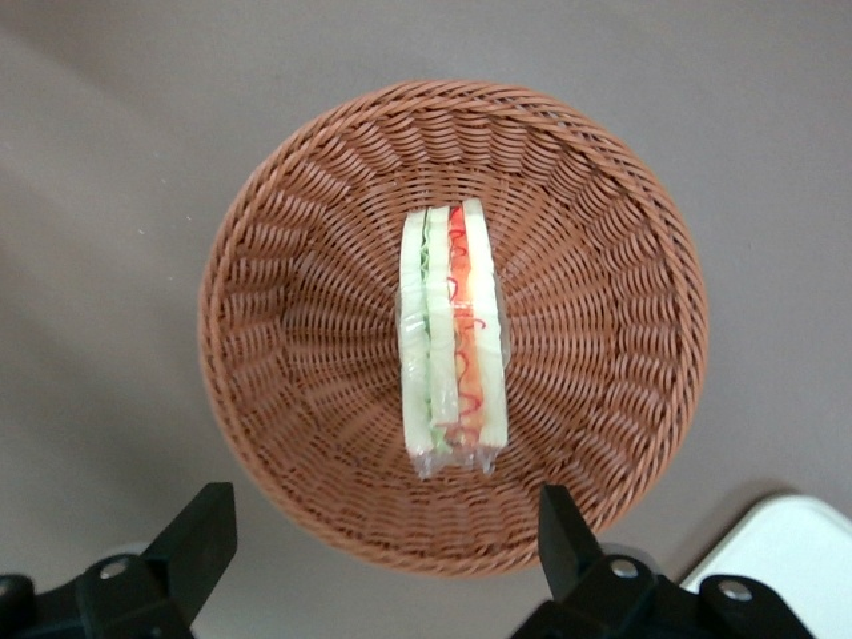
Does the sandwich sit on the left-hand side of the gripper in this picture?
No.
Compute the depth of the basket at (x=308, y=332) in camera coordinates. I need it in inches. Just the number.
13.5
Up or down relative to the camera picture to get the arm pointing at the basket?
up
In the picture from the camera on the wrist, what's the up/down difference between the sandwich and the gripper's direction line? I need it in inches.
1.3 up
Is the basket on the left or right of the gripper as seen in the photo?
left
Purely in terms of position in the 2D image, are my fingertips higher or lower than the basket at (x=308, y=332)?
Lower.
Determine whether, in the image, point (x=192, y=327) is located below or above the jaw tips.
Above.
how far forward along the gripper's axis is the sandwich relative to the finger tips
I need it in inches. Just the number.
3.2
